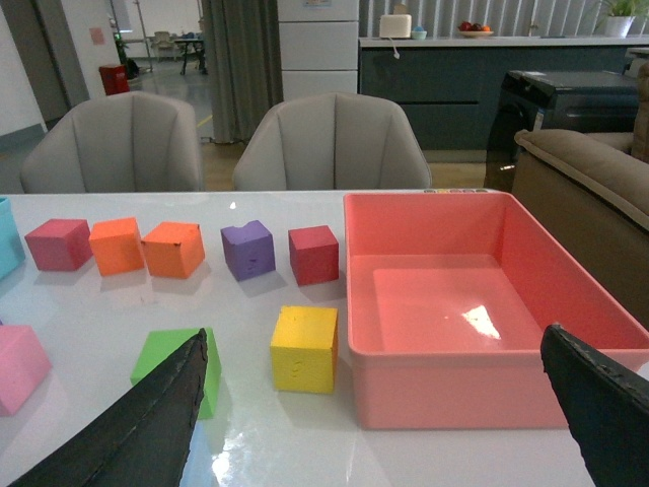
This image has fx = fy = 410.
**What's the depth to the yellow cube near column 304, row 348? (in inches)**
I'd say 14.8 inches.

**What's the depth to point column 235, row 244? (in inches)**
I'd say 21.7 inches.

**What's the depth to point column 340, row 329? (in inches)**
I'd say 19.4 inches.

